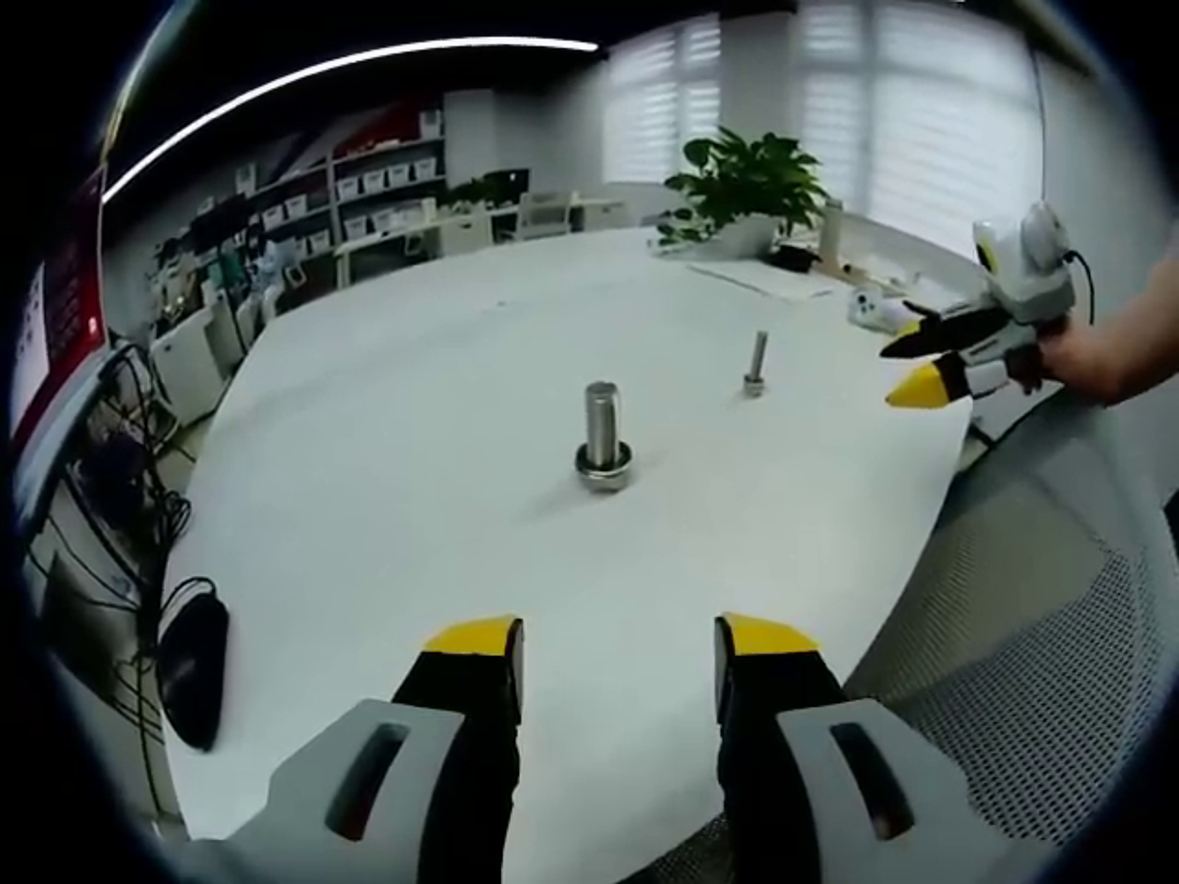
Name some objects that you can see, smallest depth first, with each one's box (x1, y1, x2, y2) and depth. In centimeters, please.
metal bolt: [586, 381, 619, 470], 21.4 cm
metal bolt: [744, 330, 768, 398], 34.0 cm
green potted plant: [658, 127, 829, 258], 77.2 cm
gray mesh chair: [514, 192, 571, 241], 265.5 cm
black monitor: [486, 169, 531, 204], 307.9 cm
white storage bin: [337, 177, 359, 201], 322.6 cm
white storage bin: [308, 228, 332, 254], 336.0 cm
white storage bin: [363, 168, 387, 193], 338.2 cm
white storage bin: [385, 164, 411, 188], 349.6 cm
white storage bin: [344, 215, 368, 239], 357.6 cm
white storage bin: [370, 208, 400, 232], 371.5 cm

